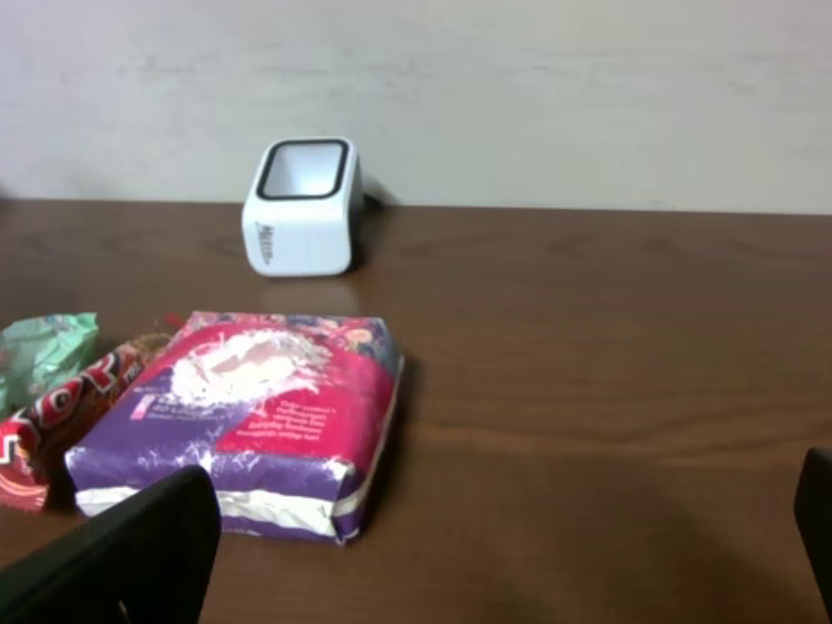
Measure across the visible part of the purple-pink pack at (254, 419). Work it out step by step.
True size ≈ 13.2 cm
Edge pixels: (112, 406), (387, 433)
Size in the image = √((387 − 112)² + (433 − 406)²) = 276 px
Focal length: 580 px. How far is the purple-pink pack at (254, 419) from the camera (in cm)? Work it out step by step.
Distance = focal length × true size / size in the image = 580 × 13.2 / 276 = 27.7 cm
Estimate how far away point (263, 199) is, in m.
0.475
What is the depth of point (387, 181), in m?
0.617
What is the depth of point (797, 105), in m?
0.534
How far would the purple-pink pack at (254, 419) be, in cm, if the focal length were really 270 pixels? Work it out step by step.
Distance = focal length × true size / size in the image = 270 × 13.2 / 276 = 12.9 cm
